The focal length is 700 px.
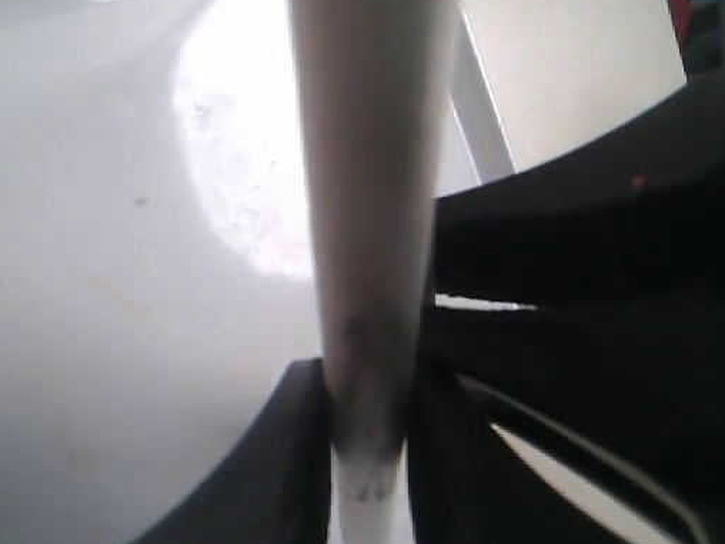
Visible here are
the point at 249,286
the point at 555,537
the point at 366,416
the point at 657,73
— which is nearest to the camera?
the point at 555,537

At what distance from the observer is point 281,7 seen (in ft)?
0.69

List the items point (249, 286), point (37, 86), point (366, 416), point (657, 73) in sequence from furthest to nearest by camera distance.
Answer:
point (657, 73) > point (249, 286) > point (37, 86) > point (366, 416)

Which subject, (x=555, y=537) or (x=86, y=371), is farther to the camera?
(x=86, y=371)

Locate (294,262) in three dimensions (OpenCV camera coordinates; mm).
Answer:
(-20, -3, 203)

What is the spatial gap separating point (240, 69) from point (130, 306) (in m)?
0.07

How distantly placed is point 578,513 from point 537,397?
0.03 m

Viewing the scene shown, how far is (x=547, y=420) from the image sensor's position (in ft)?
0.35

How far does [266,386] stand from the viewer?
0.624ft

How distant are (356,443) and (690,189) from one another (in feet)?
0.21

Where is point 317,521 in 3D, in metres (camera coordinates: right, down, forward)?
(-0.006, 0.033, 0.096)

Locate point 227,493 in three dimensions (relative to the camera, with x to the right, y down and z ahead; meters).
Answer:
(-0.015, 0.024, 0.078)

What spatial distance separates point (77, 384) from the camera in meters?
0.15

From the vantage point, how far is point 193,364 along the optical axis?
172mm

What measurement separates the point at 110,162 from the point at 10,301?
0.04 m

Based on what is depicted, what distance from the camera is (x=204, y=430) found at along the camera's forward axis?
6.80 inches

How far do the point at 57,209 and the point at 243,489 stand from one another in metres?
0.09

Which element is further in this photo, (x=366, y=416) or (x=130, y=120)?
(x=130, y=120)

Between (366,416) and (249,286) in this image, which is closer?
(366,416)

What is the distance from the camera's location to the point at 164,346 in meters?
0.17

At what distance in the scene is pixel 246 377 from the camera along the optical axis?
185mm

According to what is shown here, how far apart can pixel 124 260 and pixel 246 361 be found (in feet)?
0.14

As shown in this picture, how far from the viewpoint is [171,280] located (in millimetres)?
169
